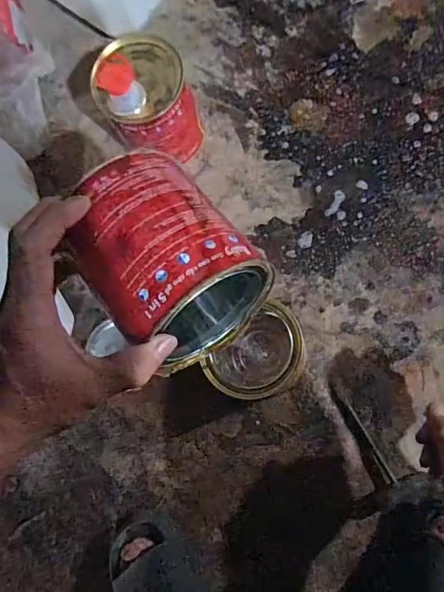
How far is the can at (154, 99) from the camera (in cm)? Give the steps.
Edges: (146, 35), (146, 148)
Actual span ~ 14.8 cm
Apparent span = 148 - 35 = 113 px
Focal length ~ 430 px
Depth = focal length * actual span / apparent span = 430 * 14.8 / 113 = 56.3 cm
